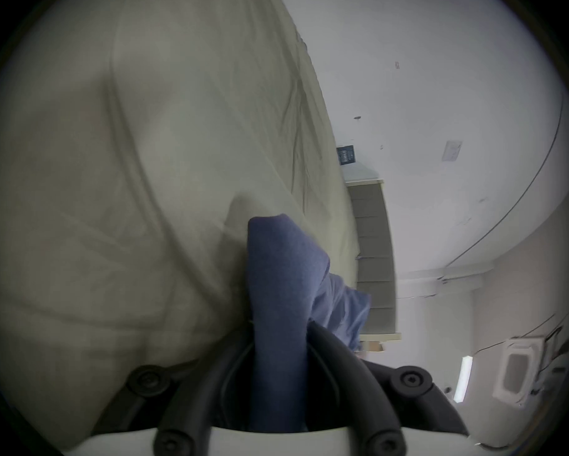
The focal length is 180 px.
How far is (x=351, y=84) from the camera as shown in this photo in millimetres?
714

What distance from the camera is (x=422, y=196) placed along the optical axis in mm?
1379

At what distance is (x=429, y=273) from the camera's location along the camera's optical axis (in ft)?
8.80

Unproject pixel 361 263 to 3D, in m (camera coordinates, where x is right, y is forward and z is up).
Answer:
(0.505, 1.078, -0.227)

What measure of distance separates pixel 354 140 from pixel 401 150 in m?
0.37

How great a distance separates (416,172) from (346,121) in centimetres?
76.1

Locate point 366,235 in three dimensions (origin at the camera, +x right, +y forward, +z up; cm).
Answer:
(57.2, 115.8, -5.1)

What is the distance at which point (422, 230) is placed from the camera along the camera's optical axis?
187.6 cm

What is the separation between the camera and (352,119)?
0.92 meters

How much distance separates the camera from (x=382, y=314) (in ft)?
2.92

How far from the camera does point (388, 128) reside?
90.8 centimetres

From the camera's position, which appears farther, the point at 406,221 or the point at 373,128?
the point at 406,221

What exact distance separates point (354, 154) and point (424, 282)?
3111 mm

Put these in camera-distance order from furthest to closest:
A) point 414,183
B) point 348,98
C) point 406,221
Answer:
point 406,221, point 414,183, point 348,98

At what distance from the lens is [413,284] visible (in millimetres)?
2714

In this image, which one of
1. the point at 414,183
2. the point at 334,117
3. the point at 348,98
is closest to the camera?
the point at 348,98

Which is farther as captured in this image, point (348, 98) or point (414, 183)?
point (414, 183)

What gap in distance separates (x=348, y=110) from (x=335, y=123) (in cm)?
12.4

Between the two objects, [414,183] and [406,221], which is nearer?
[414,183]

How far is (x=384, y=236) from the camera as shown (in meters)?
1.11

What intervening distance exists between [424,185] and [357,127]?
0.87 metres

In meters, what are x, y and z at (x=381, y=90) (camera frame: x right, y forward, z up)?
(0.546, 0.696, 0.770)

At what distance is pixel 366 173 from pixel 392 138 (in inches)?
15.02
